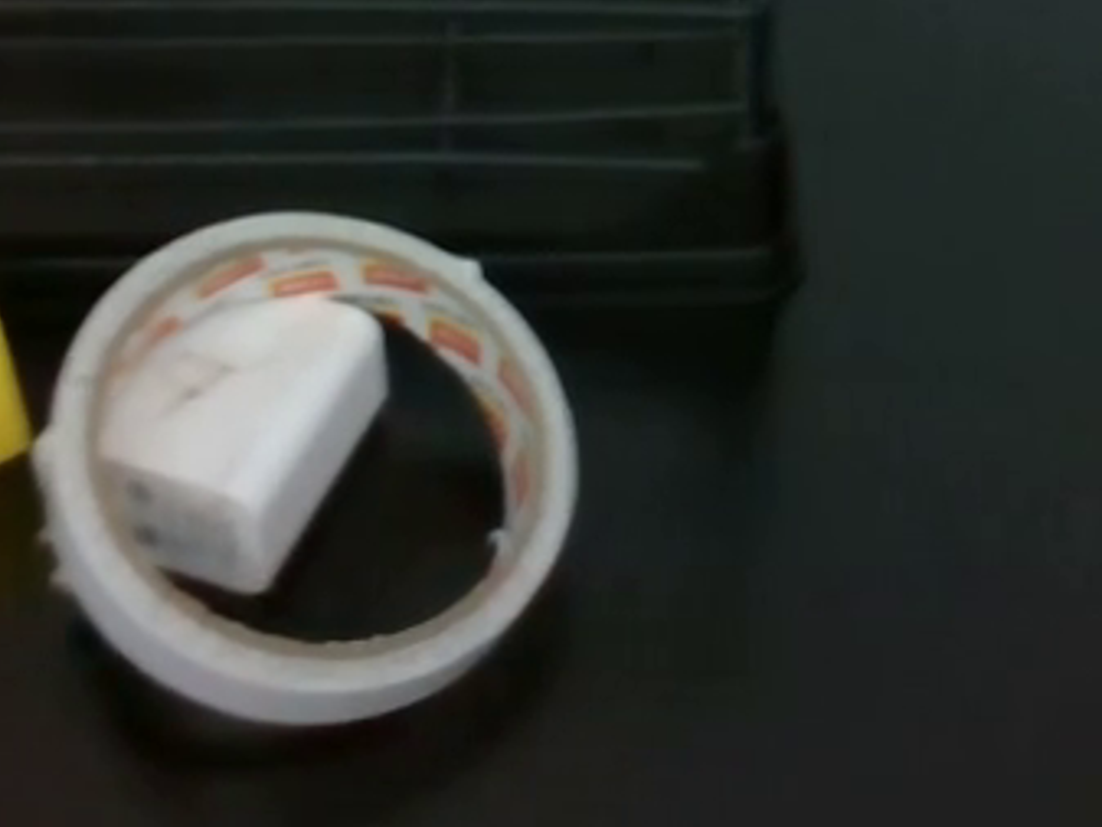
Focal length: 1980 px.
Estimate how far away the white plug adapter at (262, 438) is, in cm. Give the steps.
Actual span ≈ 4.4 cm
Edge pixels: (139, 359), (332, 483)
Apparent span = sqrt((332 - 139)^2 + (483 - 359)^2) = 229 px
Depth = focal length * actual span / apparent span = 1980 * 4.4 / 229 = 38.0 cm
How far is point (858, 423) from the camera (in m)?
0.424
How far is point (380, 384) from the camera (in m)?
0.411
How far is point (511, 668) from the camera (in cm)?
37.5
